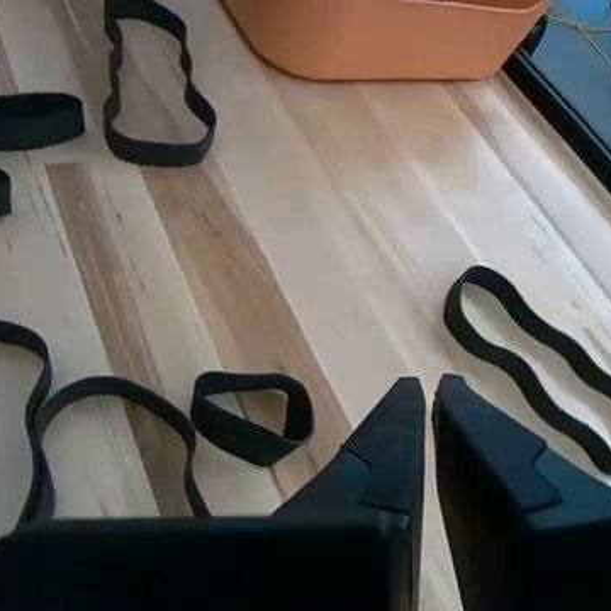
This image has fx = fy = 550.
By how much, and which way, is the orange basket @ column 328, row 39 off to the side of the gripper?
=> 0.047 metres to the left
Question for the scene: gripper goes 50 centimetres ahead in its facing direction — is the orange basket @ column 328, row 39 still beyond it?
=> no
